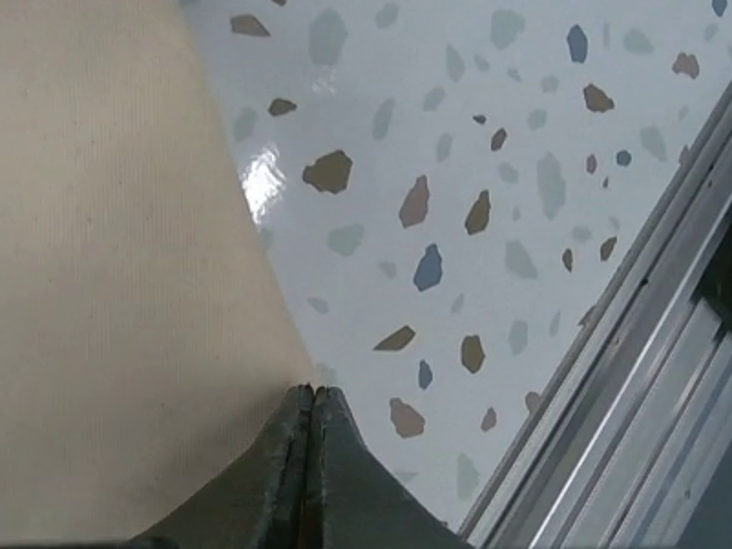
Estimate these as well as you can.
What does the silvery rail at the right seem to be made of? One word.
Metal
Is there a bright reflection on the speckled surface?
Yes, there is a bright reflection on the speckled surface.
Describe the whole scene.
A dark gripper with its fingers together points at a glossy white surface patterned with brown, pink, blue and pale green flecks. A plain beige item covers the left side. Silvery rails run diagonally along the right.
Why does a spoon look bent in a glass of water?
Light changes direction as it passes between water and air, which is called refraction.
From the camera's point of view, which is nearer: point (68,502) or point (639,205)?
Point (68,502).
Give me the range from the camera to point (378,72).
10.3 in.
